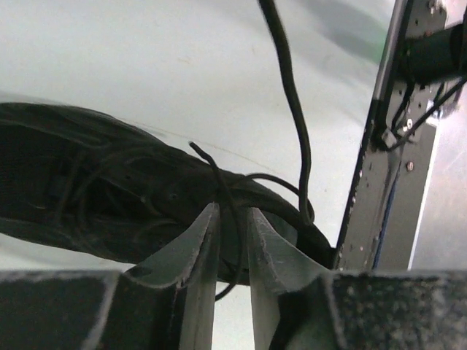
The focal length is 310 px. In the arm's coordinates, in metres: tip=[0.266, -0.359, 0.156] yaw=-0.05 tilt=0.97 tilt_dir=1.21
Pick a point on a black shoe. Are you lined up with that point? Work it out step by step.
Black shoe: pixel (52, 174)
Where the gripper would land if lowered vertically: (166, 198)
Offset right in the picture ≈ -0.082 m
Offset up in the picture ≈ 0.019 m
Picture right, in the arm's axes = (cos(yaw), sin(yaw)) = (cos(-0.05), sin(-0.05)) = (0.999, -0.050)
Picture up, in the arm's axes = (-sin(yaw), cos(yaw)) = (0.050, 0.999)
Move = offset right × picture right + offset up × picture up = -0.082 × (0.999, -0.050) + 0.019 × (0.050, 0.999) = (-0.081, 0.023) m
Goal = tip + move = (0.266, -0.359) + (-0.081, 0.023) = (0.185, -0.336) m
Length of the move = √((-0.081)² + 0.023²) = 0.084 m
Lined up (within 0.02 m)? 0.084 ≥ 0.02, so no
